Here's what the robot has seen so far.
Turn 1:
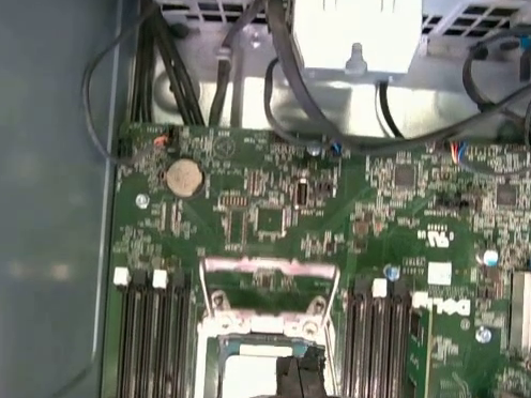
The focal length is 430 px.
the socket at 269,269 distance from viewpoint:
23.6 cm
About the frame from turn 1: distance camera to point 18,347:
16.1 cm
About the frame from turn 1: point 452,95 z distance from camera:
25.2 cm
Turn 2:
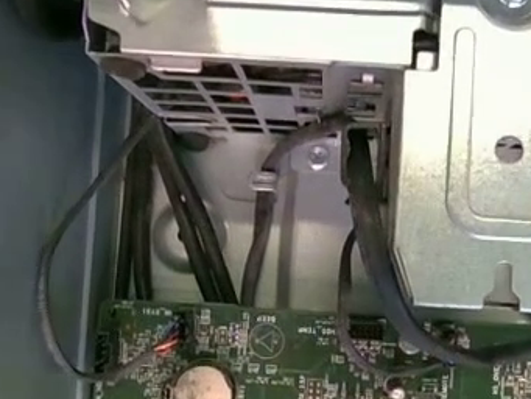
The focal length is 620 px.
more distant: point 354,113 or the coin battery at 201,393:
the coin battery at 201,393
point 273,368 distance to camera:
21.4 cm
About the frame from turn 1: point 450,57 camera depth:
25.4 cm
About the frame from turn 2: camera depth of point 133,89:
18.2 cm
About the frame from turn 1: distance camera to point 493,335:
23.4 cm
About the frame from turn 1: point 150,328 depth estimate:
23.6 cm
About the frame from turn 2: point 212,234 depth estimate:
23.2 cm
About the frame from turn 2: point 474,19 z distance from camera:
13.7 cm
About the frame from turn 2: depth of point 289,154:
23.3 cm
